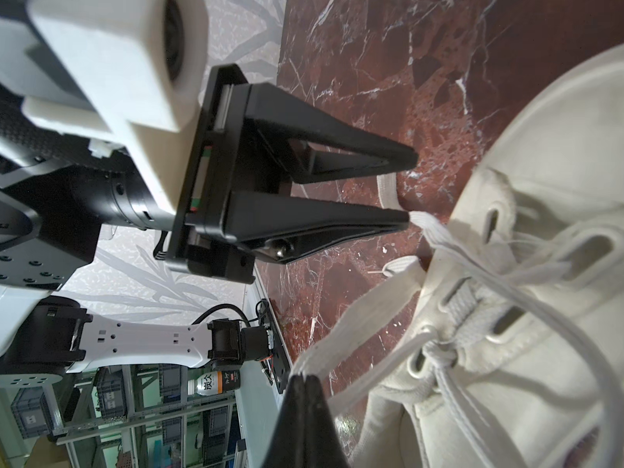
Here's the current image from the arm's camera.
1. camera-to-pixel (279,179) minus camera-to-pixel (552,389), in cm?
6.4 centimetres
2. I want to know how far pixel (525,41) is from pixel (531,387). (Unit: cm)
17.2 centimetres
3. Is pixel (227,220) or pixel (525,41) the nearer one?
pixel (227,220)
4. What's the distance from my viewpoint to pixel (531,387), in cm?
10.3 centimetres
